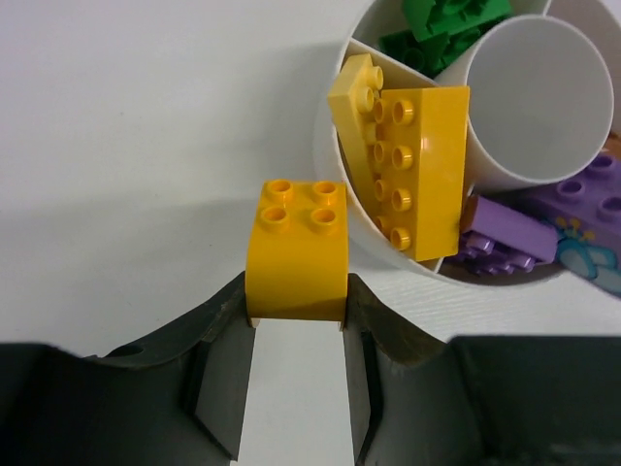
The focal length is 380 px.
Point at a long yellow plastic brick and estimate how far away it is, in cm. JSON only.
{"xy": [296, 266], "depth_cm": 11.6}
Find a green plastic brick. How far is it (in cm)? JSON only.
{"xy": [432, 18], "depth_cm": 16.4}
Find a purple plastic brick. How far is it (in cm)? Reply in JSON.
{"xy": [503, 242], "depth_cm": 13.7}
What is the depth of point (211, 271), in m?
0.23
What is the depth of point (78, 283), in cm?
22.6
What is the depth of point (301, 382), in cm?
24.3
